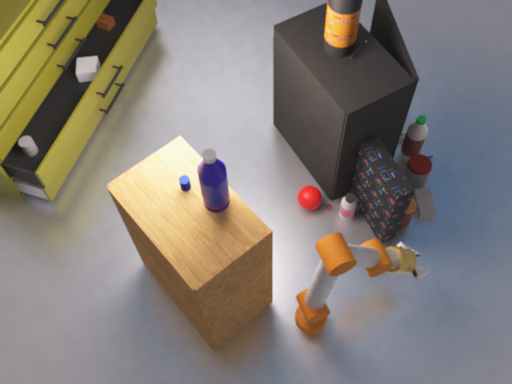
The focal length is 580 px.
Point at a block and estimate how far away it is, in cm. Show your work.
Location: (425, 203)
Edge pixels: (420, 188), (428, 218)
Apparent size = sqrt((428 - 420)**2 + (218 - 188)**2) = 31 px
True size ~ 10.2 cm
Depth = focal length * true size / apparent size = 580 * 10.2 / 31 = 190.8 cm
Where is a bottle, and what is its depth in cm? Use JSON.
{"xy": [348, 206], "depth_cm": 179.7}
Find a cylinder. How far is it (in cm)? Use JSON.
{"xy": [185, 183], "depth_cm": 135.3}
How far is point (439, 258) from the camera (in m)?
1.790
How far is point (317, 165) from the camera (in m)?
1.862
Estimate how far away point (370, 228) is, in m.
1.845
